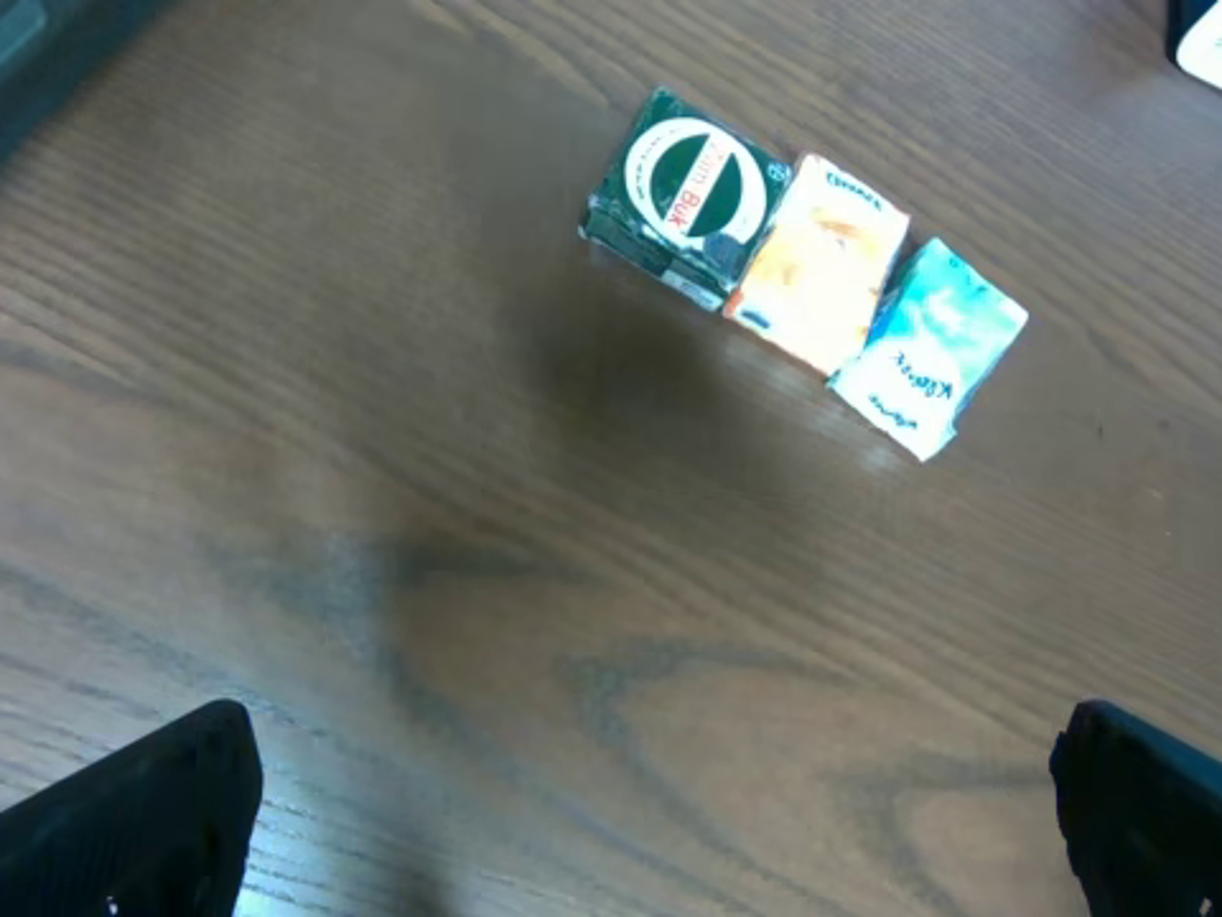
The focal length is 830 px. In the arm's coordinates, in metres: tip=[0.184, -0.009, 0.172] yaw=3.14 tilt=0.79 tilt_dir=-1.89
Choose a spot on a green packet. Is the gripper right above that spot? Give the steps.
Green packet: pixel (686, 199)
Where the gripper would land: (475, 718)
Gap right in the image ≈ 0.062 m
Gap up in the image ≈ 0.184 m
Image right, in the arm's axes = (cos(yaw), sin(yaw)) = (cos(3.14), sin(3.14)) = (-1.000, 0.002)
Image up, in the arm's axes = (-sin(yaw), cos(yaw)) = (-0.002, -1.000)
Move = gap right · image right + gap up · image up = 0.062 · (-1.000, 0.002) + 0.184 · (-0.002, -1.000) = (-0.062, -0.184) m
Target = tip + move = (0.184, -0.009) + (-0.062, -0.184) = (0.122, -0.193) m
Length of the move = √((-0.062)² + (-0.184)²) = 0.194 m
Lined up (within 0.02 m)? 0.194 ≥ 0.02, so no
